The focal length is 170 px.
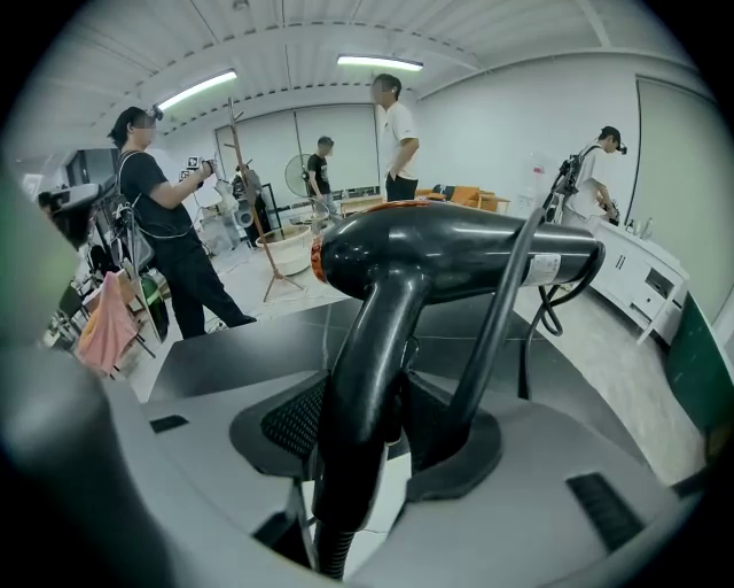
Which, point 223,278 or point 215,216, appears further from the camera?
point 215,216

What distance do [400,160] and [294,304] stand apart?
143.1 centimetres

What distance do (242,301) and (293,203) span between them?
2866 millimetres

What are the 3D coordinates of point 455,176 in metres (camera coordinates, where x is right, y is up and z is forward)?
(1.654, 2.183, 2.774)

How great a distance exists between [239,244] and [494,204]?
4966 mm

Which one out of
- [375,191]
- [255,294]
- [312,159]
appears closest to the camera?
[255,294]

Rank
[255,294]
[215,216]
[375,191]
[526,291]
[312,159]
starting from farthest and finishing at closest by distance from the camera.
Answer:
[375,191]
[215,216]
[312,159]
[255,294]
[526,291]

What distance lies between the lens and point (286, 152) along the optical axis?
2856 millimetres

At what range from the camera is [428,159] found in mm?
3225

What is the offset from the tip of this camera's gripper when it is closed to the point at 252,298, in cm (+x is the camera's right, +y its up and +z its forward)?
(-121.0, -2.5, 151.5)

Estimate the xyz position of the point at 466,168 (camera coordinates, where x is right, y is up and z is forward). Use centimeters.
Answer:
(172.7, 218.0, 248.8)

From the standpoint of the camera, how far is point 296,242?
5.447ft

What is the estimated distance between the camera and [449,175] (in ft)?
9.58

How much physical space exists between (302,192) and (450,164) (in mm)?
2983

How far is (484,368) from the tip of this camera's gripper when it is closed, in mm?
76

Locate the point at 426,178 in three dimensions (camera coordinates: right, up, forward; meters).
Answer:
(1.329, 2.622, 3.560)

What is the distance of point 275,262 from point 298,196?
260.4 centimetres

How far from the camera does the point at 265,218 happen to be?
10.006ft

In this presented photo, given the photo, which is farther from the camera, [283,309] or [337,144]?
[337,144]

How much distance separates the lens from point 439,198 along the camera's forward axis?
9.491 feet

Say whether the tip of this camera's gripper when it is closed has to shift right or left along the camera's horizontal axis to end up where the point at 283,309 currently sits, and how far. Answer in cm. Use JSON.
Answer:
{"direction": "left", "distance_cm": 74.9}

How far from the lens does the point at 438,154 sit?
9.543 ft

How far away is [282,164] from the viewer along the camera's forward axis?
2987mm

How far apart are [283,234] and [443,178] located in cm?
327.1

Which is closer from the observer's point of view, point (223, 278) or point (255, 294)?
point (255, 294)

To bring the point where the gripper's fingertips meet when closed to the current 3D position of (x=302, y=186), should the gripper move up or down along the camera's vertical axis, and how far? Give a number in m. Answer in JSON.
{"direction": "up", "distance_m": 2.130}

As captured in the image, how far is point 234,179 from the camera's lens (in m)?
2.06
